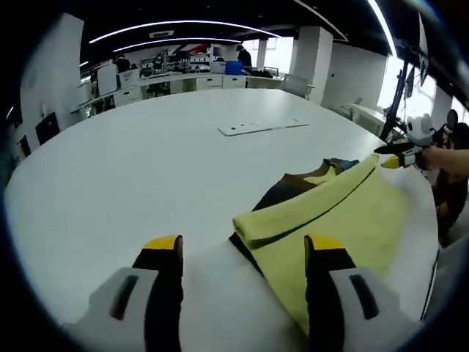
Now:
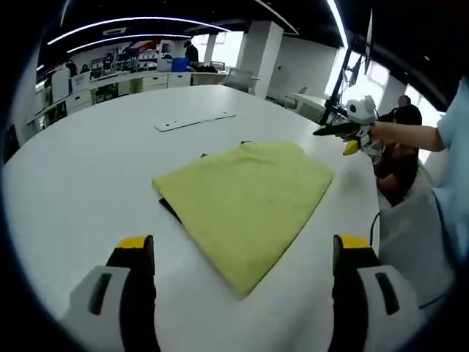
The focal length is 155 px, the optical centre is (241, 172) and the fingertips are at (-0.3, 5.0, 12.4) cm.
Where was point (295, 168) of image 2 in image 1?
[379, 196]
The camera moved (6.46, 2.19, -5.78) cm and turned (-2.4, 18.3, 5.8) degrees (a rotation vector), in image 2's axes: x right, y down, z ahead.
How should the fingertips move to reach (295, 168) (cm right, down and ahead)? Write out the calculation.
Same point in image 1: (379, 196)
Lens distortion: too large to triangulate
Depth ≈ 33.7 cm
Right of the camera ≈ 12.3 cm
Down from the camera ≈ -0.9 cm
From the fingertips = (right, down, depth) - fingertips = (12.3, -0.9, 33.7) - (-0.3, 5.0, 12.4) = (12.6, -5.9, 21.3) cm
Would the fingertips close on that exact spot? no
